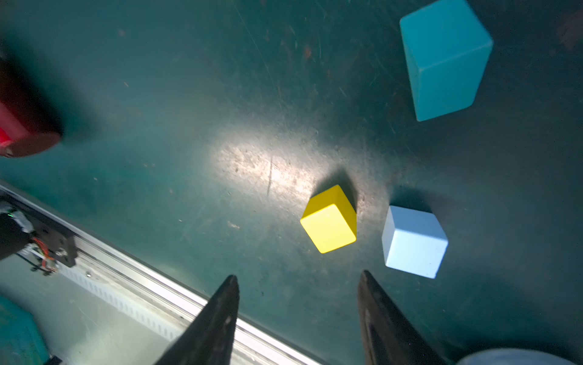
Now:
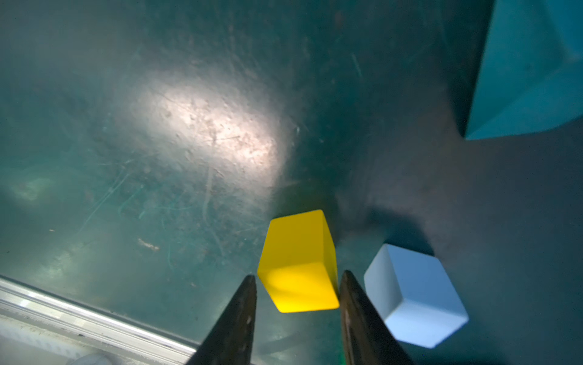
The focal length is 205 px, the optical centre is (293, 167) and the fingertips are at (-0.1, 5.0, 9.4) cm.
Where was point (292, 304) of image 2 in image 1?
[327, 245]
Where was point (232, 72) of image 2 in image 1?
[281, 108]
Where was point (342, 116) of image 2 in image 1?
[341, 120]
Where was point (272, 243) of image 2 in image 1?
[308, 204]
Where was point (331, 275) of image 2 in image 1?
[345, 216]
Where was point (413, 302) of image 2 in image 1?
[404, 231]
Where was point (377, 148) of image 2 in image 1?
[366, 136]
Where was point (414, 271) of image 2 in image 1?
[410, 218]
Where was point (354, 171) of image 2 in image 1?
[356, 154]
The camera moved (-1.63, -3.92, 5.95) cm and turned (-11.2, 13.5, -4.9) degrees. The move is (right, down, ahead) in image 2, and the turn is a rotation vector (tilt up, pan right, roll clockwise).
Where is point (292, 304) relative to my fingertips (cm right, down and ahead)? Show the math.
Match in image 1: (327, 245)
Lens distortion: small
Corrected for the turn = (327, 245) rotated by (11.2, -13.5, 4.9) degrees = (273, 202)
Parallax in y = 202 − 304 = -102 px
Pixels from centre = 202 − 167 = 35 px
Depth = (focal length × move down − pixels from centre × move ahead) ÷ parallax = (205 × (-3.92) − 35 × 5.95) ÷ (-102) = (-803.6 − 208.25) ÷ (-102) = -1011.85 ÷ (-102) = 9.9 cm
Right of the camera ≈ -0.1 cm
Down from the camera ≈ 6.2 cm
Offset = (right, down, depth) − fingertips = (-0.1, 6.2, 9.9) − (-0.1, 5.0, 9.4) = (0.0, 1.2, 0.5) cm
Between the fingers? maybe
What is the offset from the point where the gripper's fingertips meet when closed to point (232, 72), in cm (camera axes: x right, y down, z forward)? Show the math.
Match in image 1: (281, 108)
Lens distortion: small, but non-square pixels can throw off triangulation
Depth by eye ≈ 8.0 cm
Right of the camera ≈ -2.4 cm
Down from the camera ≈ -3.5 cm
Offset = (right, down, depth) − fingertips = (-2.4, -3.5, 8.0) − (-0.1, 5.0, 9.4) = (-2.3, -8.5, -1.4) cm
Between the fingers? no
